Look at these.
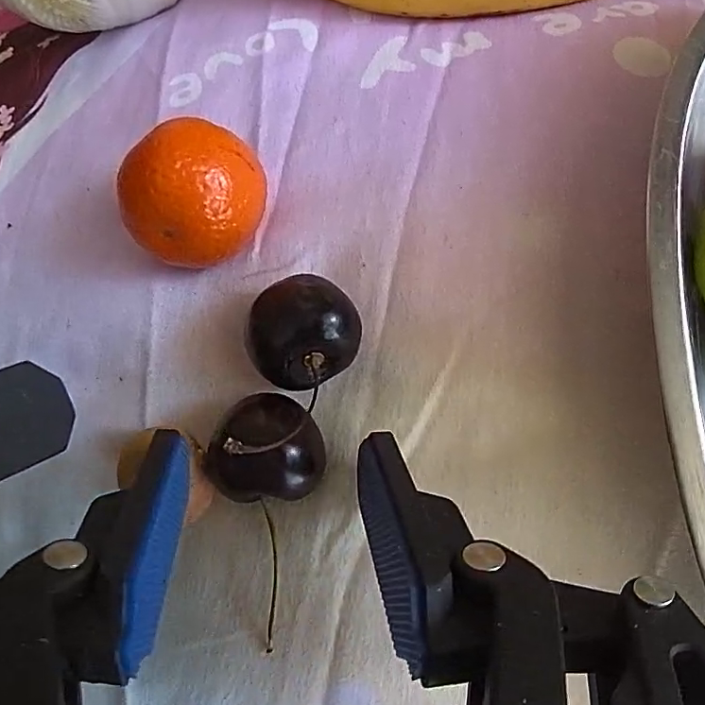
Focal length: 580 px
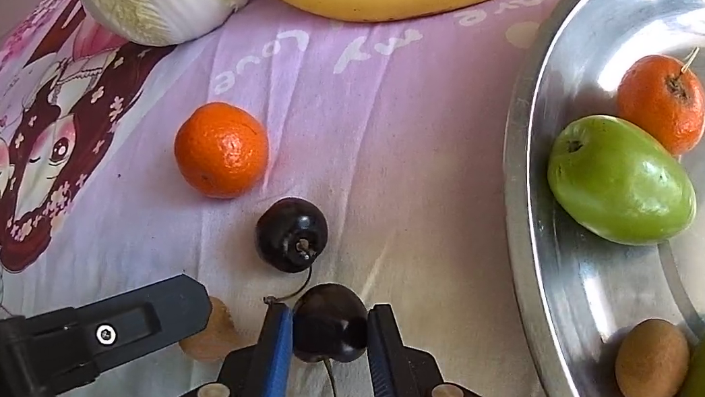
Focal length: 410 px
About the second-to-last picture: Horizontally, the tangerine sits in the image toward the left.
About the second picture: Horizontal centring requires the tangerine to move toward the right.
